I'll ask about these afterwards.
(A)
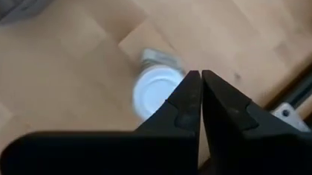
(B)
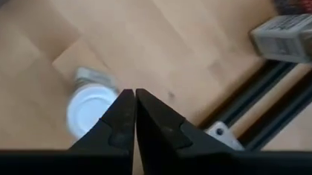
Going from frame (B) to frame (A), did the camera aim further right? No.
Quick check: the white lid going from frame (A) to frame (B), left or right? Left.
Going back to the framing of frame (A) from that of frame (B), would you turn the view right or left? Left.
